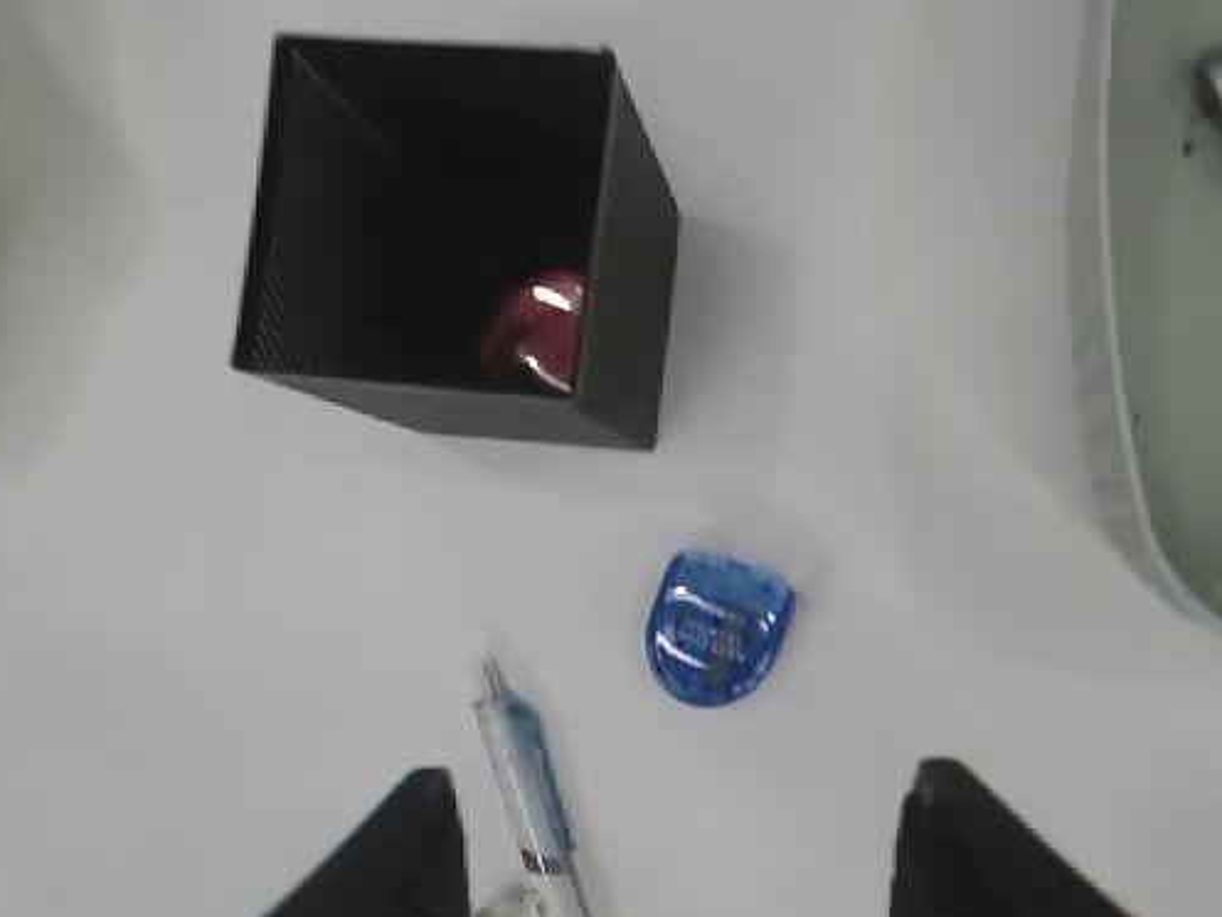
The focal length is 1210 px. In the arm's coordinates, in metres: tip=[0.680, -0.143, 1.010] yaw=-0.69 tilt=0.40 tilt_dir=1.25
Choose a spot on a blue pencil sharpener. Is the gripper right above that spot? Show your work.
Blue pencil sharpener: pixel (718, 632)
Where the gripper would land: (774, 597)
Gap right in the image ≈ -0.015 m
Gap up in the image ≈ -0.009 m
Image right, in the arm's axes = (cos(yaw), sin(yaw)) = (cos(-0.69), sin(-0.69)) = (0.771, -0.637)
Image up, in the arm's axes = (-sin(yaw), cos(yaw)) = (0.637, 0.771)
Move = gap right · image right + gap up · image up = -0.015 · (0.771, -0.637) + (-0.009) · (0.637, 0.771) = (-0.017, 0.003) m
New position = tip + move = (0.680, -0.143) + (-0.017, 0.003) = (0.663, -0.140) m
Length of the move = √((-0.017)² + 0.003²) = 0.017 m
Lined up (within 0.02 m)? 0.017 < 0.02, so yes
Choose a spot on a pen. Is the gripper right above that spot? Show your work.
Pen: pixel (553, 910)
Where the gripper would land: (774, 597)
Gap right in the image ≈ -0.061 m
Gap up in the image ≈ -0.087 m
Image right, in the arm's axes = (cos(yaw), sin(yaw)) = (cos(-0.69), sin(-0.69)) = (0.771, -0.637)
Image up, in the arm's axes = (-sin(yaw), cos(yaw)) = (0.637, 0.771)
Move = gap right · image right + gap up · image up = -0.061 · (0.771, -0.637) + (-0.087) · (0.637, 0.771) = (-0.102, -0.028) m
New position = tip + move = (0.680, -0.143) + (-0.102, -0.028) = (0.578, -0.171) m
Length of the move = √((-0.102)² + (-0.028)²) = 0.106 m
Lined up (within 0.02 m)? 0.106 ≥ 0.02, so no
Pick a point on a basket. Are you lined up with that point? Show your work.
Basket: pixel (1102, 370)
Where the gripper would land: (774, 597)
Gap right in the image ≈ 0.071 m
Gap up in the image ≈ 0.054 m
Image right, in the arm's axes = (cos(yaw), sin(yaw)) = (cos(-0.69), sin(-0.69)) = (0.771, -0.637)
Image up, in the arm's axes = (-sin(yaw), cos(yaw)) = (0.637, 0.771)
Move = gap right · image right + gap up · image up = 0.071 · (0.771, -0.637) + 0.054 · (0.637, 0.771) = (0.089, -0.004) m
New position = tip + move = (0.680, -0.143) + (0.089, -0.004) = (0.769, -0.147) m
Length of the move = √(0.089² + (-0.004)²) = 0.089 m
Lined up (within 0.02 m)? 0.089 ≥ 0.02, so no
